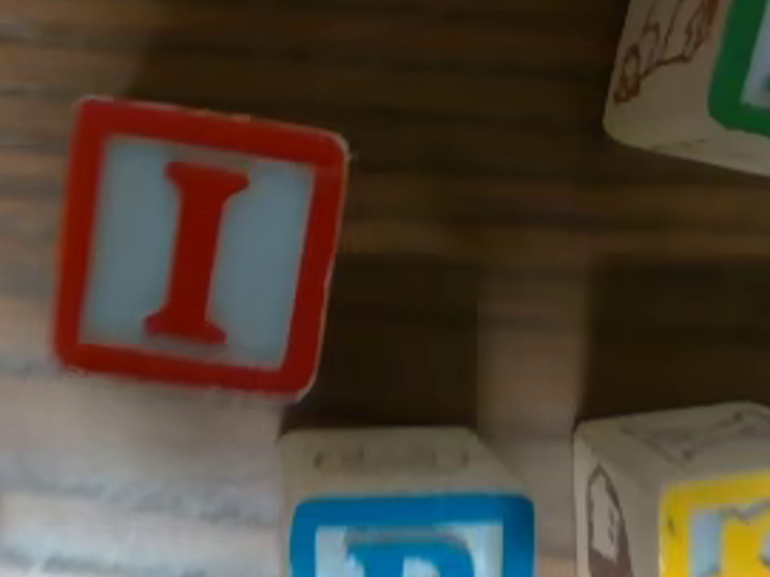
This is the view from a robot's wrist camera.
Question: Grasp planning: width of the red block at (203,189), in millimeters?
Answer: I'd estimate 29 mm.

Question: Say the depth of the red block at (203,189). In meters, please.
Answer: 0.100 m from the camera.

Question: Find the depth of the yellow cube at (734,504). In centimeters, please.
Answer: That's 11.1 cm.

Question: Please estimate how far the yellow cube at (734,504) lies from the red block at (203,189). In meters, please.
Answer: About 0.073 m.

